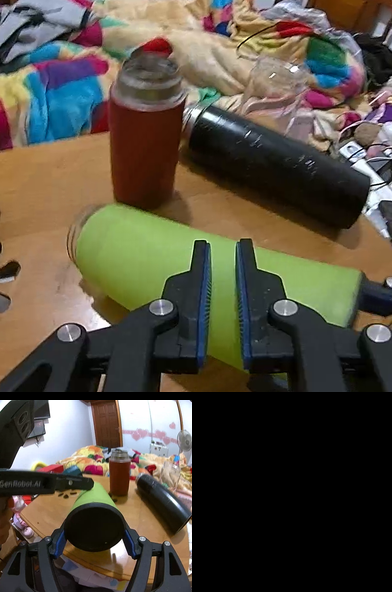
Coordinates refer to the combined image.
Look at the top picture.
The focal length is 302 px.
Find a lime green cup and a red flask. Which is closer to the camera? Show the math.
Lime green cup: pixel (146, 252), depth ≈ 14.8 cm
Red flask: pixel (144, 131), depth ≈ 21.0 cm
Compare the depths: 14.8 < 21.0
Closer: lime green cup
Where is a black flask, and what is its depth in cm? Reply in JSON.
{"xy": [275, 169], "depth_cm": 28.6}
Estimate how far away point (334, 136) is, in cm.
78.1
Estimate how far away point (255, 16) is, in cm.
81.5
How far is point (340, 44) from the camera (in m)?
0.821
